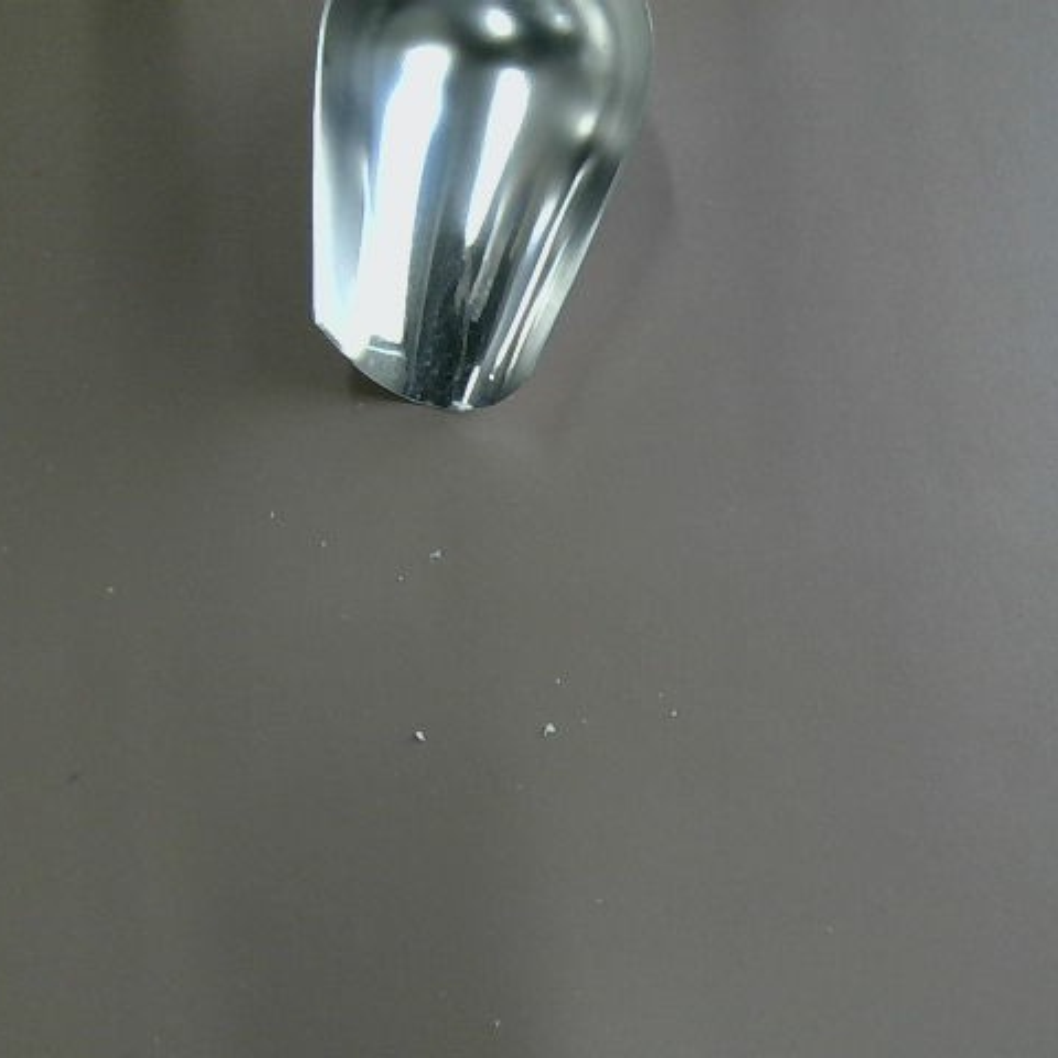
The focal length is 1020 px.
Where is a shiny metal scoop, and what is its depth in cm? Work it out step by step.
Position in the image: (479, 122)
Edges: (316, 204), (602, 204)
Apparent size = 602 - 316 = 286 px
Real size: about 8.4 cm
Depth = focal length * real size / apparent size = 1020 * 8.4 / 286 = 30.0 cm
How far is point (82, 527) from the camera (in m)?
0.32
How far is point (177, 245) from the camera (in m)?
0.33
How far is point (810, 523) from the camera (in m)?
0.32
